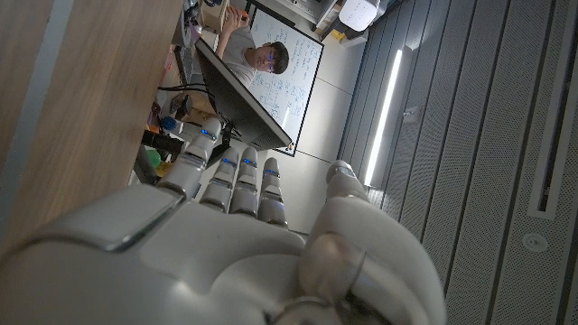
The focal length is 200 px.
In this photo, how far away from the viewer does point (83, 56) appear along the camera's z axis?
8.44 inches

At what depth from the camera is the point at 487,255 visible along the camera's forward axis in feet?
3.36

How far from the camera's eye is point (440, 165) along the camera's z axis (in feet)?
4.42

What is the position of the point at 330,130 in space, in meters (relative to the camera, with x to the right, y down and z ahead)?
(0.564, -0.420, 2.459)

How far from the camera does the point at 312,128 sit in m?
2.40

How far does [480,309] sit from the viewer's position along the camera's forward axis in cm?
99.9

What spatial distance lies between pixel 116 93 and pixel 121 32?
2.94 inches

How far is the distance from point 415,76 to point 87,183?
2140mm

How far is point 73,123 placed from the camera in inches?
8.89

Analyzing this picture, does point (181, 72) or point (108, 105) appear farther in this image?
point (181, 72)

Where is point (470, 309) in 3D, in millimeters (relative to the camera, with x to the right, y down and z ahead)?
(957, 679, 1036)

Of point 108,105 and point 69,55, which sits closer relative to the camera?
point 69,55

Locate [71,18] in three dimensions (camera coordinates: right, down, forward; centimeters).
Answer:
(-20.1, -13.0, 18.9)

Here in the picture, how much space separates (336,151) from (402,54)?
1102 mm

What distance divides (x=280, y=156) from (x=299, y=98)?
0.62 meters

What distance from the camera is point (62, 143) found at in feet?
0.72

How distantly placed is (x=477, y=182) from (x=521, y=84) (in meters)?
0.52

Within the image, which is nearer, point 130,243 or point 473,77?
point 130,243

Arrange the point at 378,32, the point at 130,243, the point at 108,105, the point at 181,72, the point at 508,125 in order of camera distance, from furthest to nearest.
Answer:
the point at 378,32 > the point at 508,125 > the point at 181,72 > the point at 108,105 > the point at 130,243

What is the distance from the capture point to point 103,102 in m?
0.27

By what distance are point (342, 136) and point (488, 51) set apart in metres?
1.41

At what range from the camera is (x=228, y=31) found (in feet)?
3.69

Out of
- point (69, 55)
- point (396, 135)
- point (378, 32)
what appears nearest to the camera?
point (69, 55)
